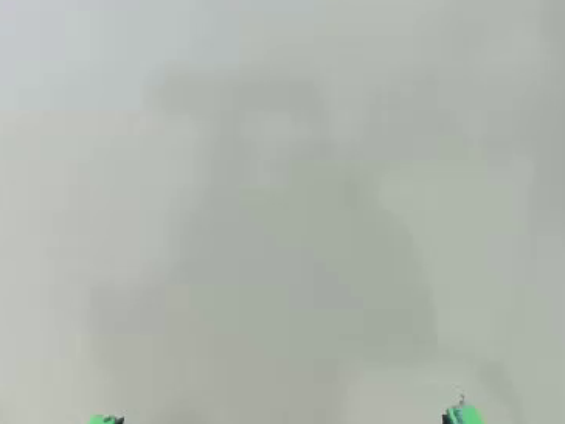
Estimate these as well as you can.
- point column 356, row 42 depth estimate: 28 cm
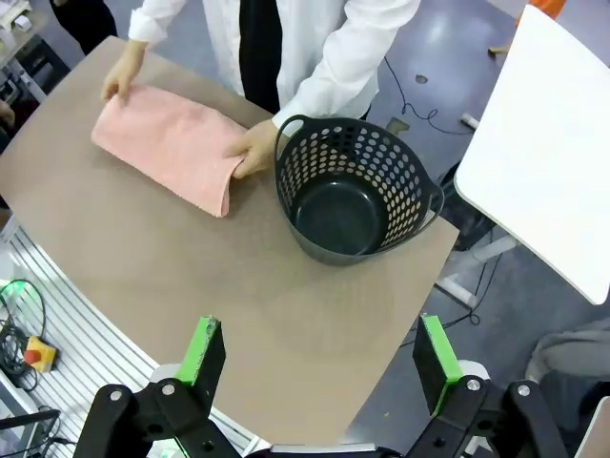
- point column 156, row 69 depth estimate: 82 cm
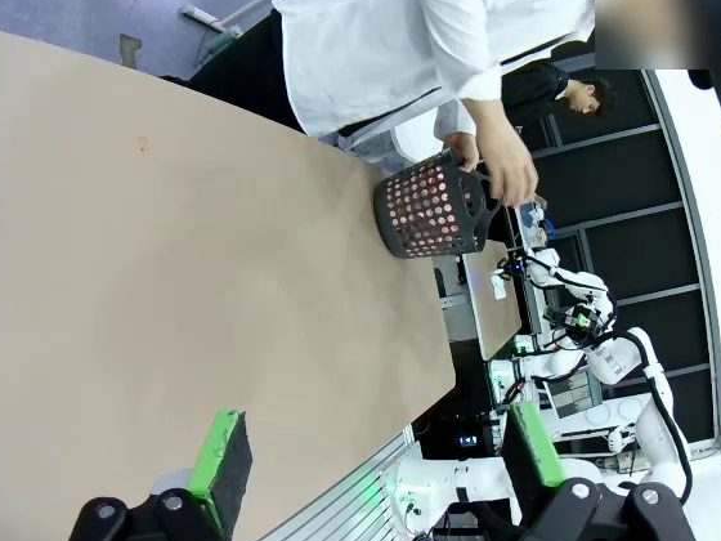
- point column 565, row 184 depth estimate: 432 cm
